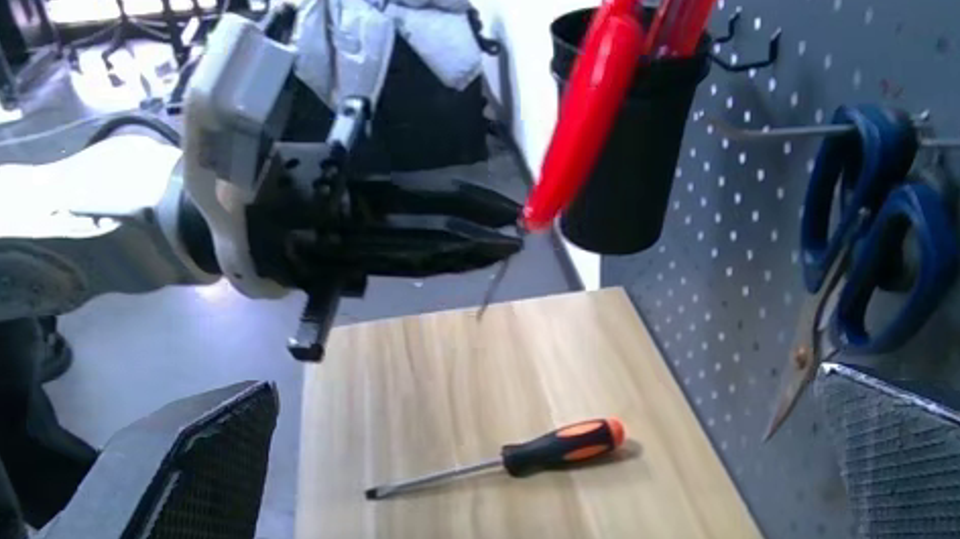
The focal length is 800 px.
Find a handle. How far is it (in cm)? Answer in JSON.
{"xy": [916, 210], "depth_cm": 27.2}
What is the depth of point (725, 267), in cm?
49.6
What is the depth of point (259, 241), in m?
0.342
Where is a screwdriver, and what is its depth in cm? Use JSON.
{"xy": [576, 444], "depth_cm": 55.5}
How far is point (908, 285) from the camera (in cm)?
28.8
